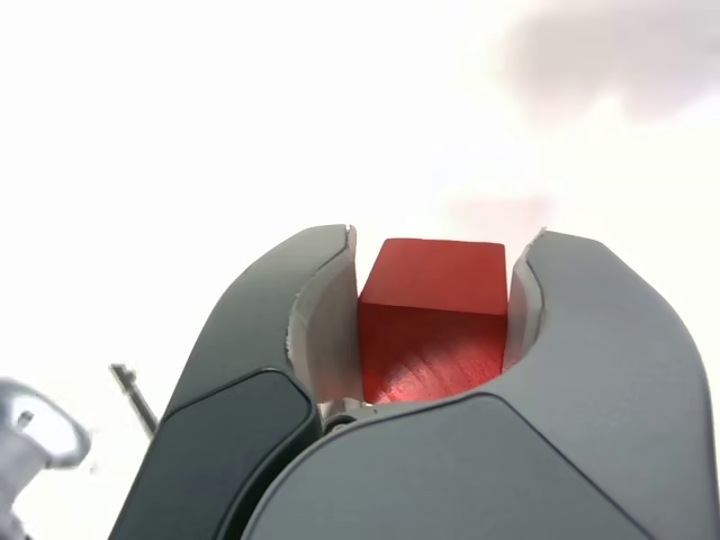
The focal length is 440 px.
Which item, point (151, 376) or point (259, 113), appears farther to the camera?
point (151, 376)

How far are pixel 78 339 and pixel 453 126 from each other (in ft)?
0.971

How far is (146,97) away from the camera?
205 millimetres

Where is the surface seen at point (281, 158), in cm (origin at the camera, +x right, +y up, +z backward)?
(-3.5, 5.3, -20.7)

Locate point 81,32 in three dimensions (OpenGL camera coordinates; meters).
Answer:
(-0.124, 0.107, -0.195)

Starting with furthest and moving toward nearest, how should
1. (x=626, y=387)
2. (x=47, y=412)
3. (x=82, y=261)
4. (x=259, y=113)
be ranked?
(x=47, y=412) > (x=82, y=261) > (x=259, y=113) > (x=626, y=387)

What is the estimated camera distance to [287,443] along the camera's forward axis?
6.3 centimetres

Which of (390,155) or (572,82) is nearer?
(572,82)

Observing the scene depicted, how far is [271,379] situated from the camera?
0.072 meters

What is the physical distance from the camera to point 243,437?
0.064m

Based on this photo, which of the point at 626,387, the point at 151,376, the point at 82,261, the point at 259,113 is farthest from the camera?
the point at 151,376

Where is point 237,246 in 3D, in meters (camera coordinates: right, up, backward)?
(-0.065, 0.013, -0.240)

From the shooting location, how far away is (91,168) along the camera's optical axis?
234 mm

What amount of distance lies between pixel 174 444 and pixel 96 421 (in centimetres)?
37.4

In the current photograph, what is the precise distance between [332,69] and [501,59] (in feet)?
0.220

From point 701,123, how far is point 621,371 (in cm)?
15.3

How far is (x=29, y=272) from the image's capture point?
0.288 metres

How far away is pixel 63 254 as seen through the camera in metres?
0.272

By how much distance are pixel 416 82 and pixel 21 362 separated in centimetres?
36.8

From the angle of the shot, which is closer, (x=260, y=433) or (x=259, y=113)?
(x=260, y=433)

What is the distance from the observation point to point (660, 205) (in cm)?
18.2

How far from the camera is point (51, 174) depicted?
24.2 centimetres

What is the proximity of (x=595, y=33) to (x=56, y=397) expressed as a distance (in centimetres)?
43.8
